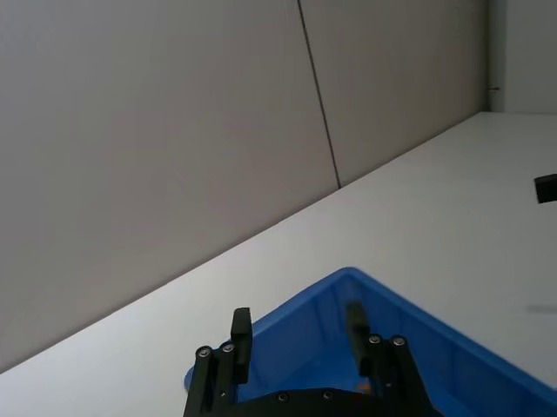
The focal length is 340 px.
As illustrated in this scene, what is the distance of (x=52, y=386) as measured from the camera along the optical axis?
36.6 centimetres

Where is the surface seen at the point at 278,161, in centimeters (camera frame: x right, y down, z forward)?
(-0.2, -6.8, 55.1)

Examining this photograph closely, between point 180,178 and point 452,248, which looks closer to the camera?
point 452,248

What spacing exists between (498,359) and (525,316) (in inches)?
5.08

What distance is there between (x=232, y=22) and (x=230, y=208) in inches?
10.28

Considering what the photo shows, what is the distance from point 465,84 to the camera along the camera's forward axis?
733 millimetres

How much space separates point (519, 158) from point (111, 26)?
622 millimetres

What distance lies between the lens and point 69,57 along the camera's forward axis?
37.8 cm

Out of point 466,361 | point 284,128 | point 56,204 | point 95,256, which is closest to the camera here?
point 466,361

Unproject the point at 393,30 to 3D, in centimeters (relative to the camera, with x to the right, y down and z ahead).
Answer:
(20.0, -30.4, 59.8)

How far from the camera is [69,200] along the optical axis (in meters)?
0.410

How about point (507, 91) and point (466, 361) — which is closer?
point (466, 361)

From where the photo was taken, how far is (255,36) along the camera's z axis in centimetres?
48.1

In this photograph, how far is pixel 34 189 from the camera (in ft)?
1.276

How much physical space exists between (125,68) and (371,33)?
15.74 inches

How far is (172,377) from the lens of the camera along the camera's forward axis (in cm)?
34.5

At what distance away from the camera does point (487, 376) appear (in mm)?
214

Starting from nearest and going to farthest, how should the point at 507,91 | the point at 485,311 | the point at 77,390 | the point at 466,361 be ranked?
the point at 466,361
the point at 485,311
the point at 77,390
the point at 507,91

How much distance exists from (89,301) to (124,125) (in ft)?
0.771

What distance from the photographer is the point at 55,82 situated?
0.376 m

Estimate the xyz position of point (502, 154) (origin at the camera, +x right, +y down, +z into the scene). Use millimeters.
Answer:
(384, -85, 586)

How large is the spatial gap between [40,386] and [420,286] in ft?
1.402

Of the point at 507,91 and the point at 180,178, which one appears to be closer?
the point at 180,178
